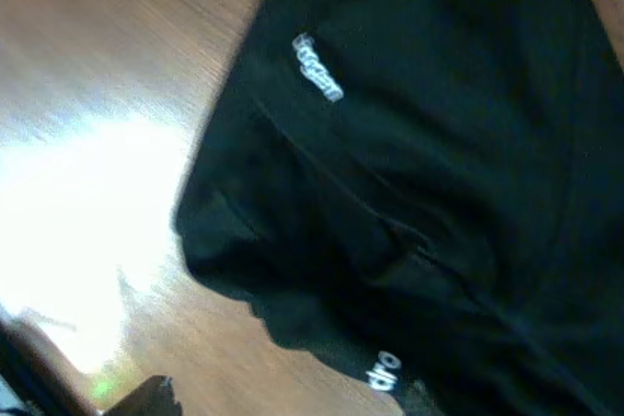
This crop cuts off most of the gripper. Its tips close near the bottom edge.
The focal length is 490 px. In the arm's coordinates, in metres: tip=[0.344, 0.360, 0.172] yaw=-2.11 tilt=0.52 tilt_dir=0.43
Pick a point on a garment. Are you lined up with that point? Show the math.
Garment: pixel (446, 216)
Going straight down, the gripper lands at: (431, 252)
Offset right in the picture: about 0.006 m
Offset up in the picture: about 0.017 m
Picture right, in the arm's axes = (cos(yaw), sin(yaw)) = (cos(-2.11), sin(-2.11)) = (-0.513, -0.858)
Picture up, in the arm's axes = (-sin(yaw), cos(yaw)) = (0.858, -0.513)
Move = offset right * picture right + offset up * picture up = 0.006 * (-0.513, -0.858) + 0.017 * (0.858, -0.513) = (0.012, -0.014) m
New position = tip + move = (0.344, 0.360) + (0.012, -0.014) = (0.356, 0.346) m
Length of the move = sqrt(0.012^2 + (-0.014)^2) = 0.018 m
Lined up (within 0.02 m)? 0.018 < 0.02, so yes
